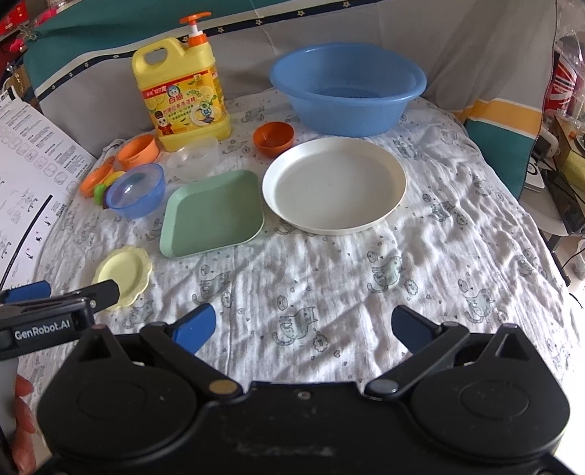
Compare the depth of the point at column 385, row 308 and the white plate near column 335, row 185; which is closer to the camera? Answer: Between the point at column 385, row 308 and the white plate near column 335, row 185, the one more in the foreground is the point at column 385, row 308.
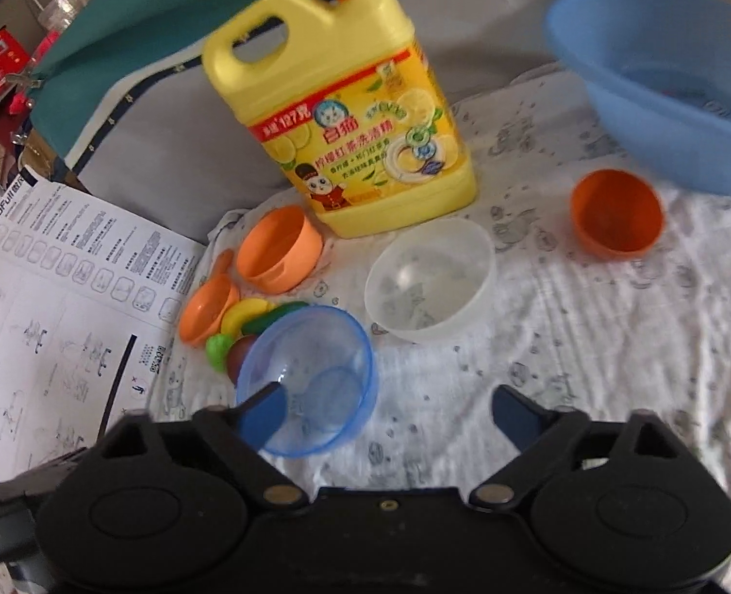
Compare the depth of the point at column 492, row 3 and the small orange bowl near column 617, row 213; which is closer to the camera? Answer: Between the point at column 492, row 3 and the small orange bowl near column 617, row 213, the one more in the foreground is the small orange bowl near column 617, row 213.
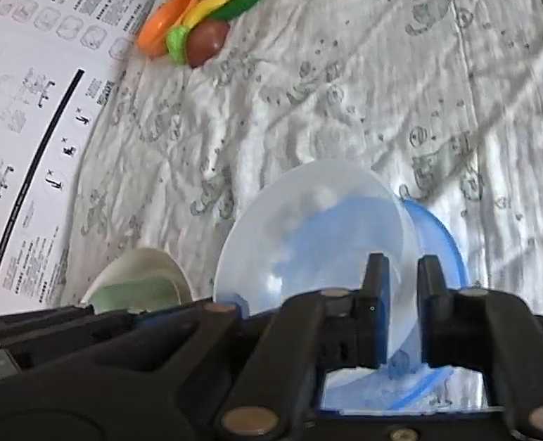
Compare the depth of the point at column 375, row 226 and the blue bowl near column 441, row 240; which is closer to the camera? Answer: Between the point at column 375, row 226 and the blue bowl near column 441, row 240, the one more in the foreground is the point at column 375, row 226.
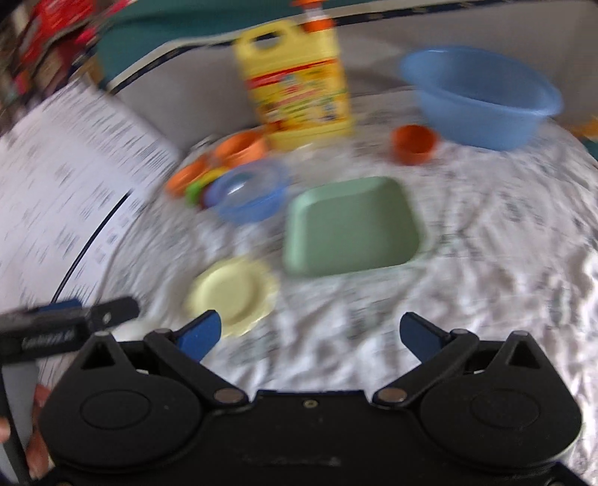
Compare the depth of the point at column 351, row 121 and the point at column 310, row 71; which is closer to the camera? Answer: Between the point at column 351, row 121 and the point at column 310, row 71, the one more in the foreground is the point at column 310, row 71.
